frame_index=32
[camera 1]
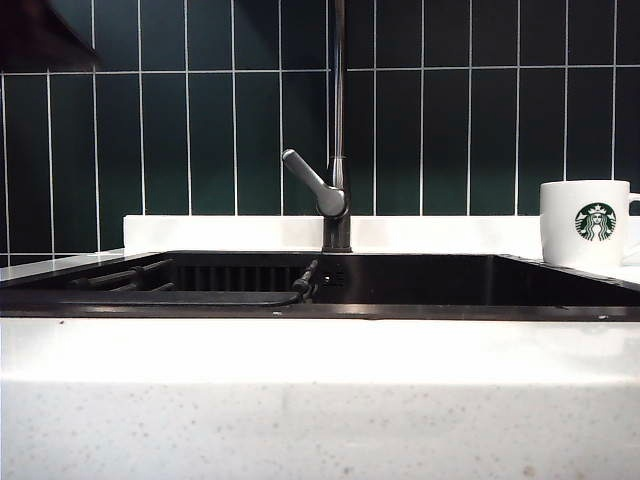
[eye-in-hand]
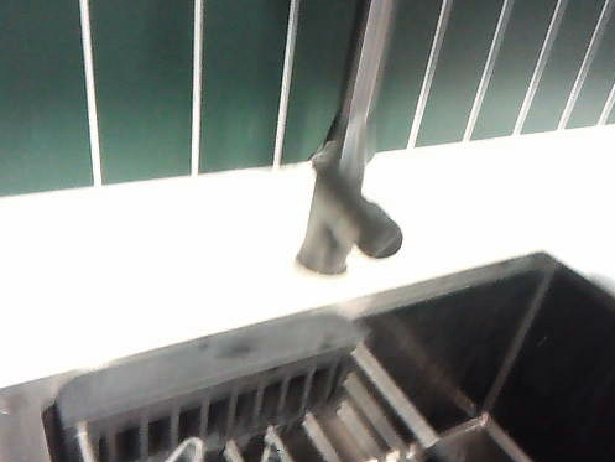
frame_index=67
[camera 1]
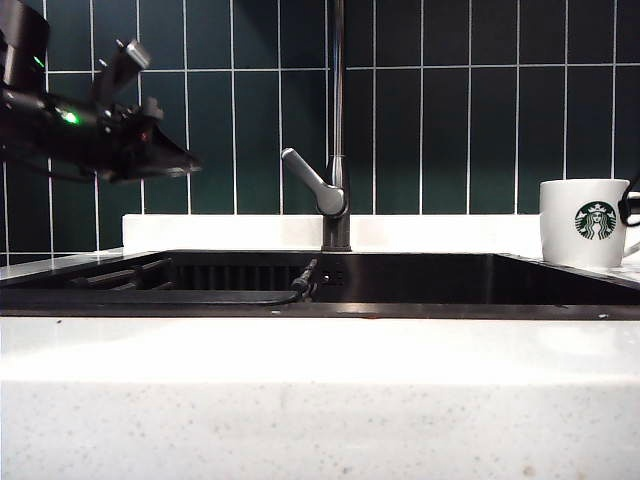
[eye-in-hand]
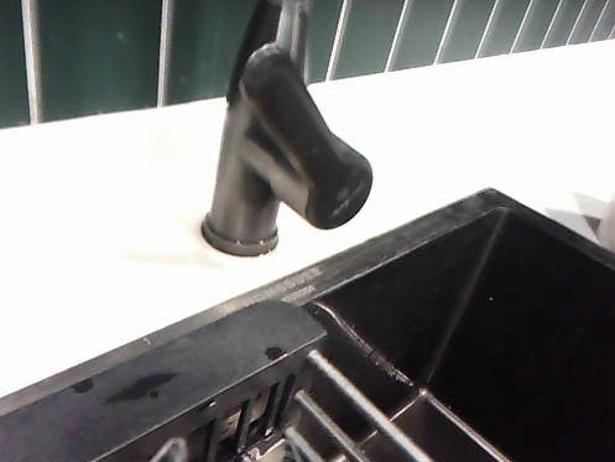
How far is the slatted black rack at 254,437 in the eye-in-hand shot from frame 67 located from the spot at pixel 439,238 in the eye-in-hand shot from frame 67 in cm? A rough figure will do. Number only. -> 19
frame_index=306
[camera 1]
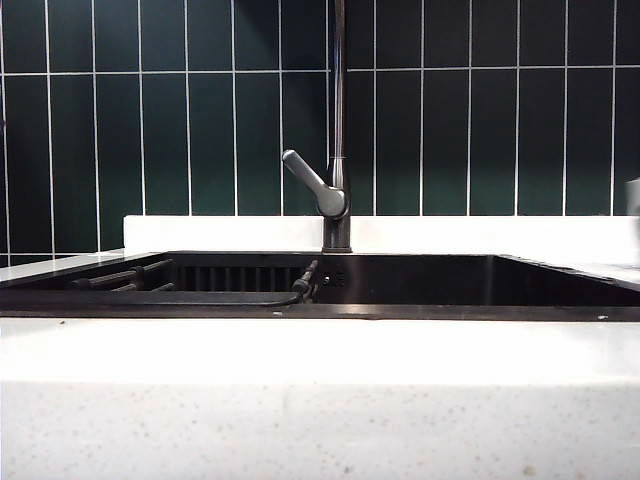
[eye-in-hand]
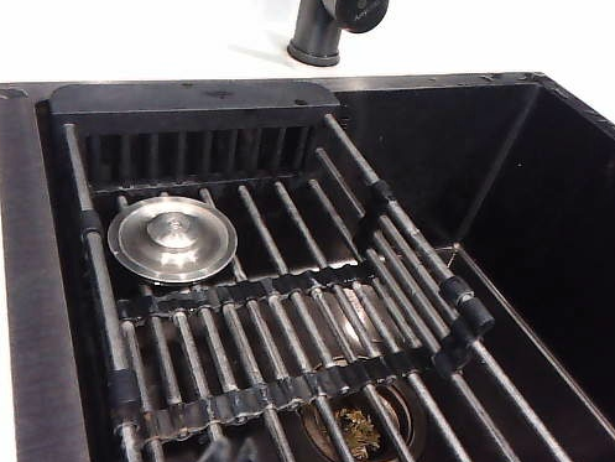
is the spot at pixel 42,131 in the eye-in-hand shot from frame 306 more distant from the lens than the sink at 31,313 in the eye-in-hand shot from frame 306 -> Yes.
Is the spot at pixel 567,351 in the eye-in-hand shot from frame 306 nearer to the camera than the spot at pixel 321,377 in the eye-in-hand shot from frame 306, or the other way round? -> spot at pixel 321,377 in the eye-in-hand shot from frame 306
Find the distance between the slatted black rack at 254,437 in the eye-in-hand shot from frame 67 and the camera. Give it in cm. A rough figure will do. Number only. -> 30
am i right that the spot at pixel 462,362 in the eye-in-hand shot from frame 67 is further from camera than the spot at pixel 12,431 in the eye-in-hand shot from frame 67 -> Yes.
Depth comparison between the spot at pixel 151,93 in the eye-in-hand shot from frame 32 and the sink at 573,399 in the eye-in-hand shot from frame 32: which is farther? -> sink at 573,399 in the eye-in-hand shot from frame 32
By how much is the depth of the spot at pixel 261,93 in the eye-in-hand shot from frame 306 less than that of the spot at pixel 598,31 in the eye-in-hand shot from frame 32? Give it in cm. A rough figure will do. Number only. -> 20
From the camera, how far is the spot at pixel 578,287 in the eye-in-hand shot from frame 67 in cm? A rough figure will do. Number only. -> 43
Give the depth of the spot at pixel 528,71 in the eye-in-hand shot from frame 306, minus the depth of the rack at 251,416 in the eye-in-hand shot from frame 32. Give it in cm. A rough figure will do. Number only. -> 19
